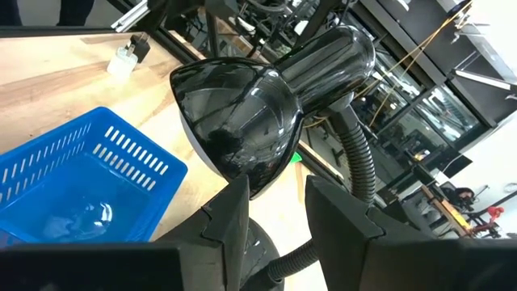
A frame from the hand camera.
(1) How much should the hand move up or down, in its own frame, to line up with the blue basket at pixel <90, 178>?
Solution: 2.9 inches down.
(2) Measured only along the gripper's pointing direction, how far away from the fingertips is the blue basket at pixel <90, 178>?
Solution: 5.7 inches.
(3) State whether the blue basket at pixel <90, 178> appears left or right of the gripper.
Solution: Left.
